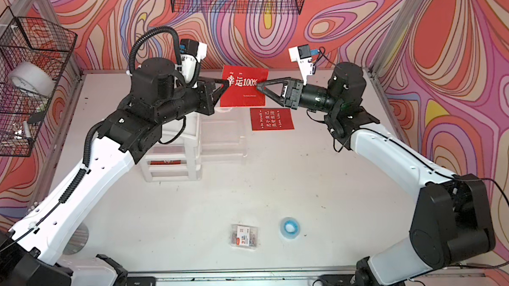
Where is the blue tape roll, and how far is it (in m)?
(290, 227), 0.851 m
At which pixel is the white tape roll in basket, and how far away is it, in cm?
(24, 75), 76.7 cm
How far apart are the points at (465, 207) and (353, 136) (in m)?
0.199
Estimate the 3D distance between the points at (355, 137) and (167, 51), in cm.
78.9
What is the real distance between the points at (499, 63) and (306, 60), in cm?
45.6
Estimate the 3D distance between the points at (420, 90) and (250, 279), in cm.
77.5
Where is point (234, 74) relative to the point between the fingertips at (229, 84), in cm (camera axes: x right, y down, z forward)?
1.2, -2.2, 0.7
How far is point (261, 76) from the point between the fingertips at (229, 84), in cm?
11.4
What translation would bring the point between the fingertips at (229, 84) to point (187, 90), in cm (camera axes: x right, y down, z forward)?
-8.5, 1.7, -8.3
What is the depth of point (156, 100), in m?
0.530
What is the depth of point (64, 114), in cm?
115.3
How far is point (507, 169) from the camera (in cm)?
70.3
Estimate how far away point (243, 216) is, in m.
0.886
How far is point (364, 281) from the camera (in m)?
0.661
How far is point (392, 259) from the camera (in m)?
0.587
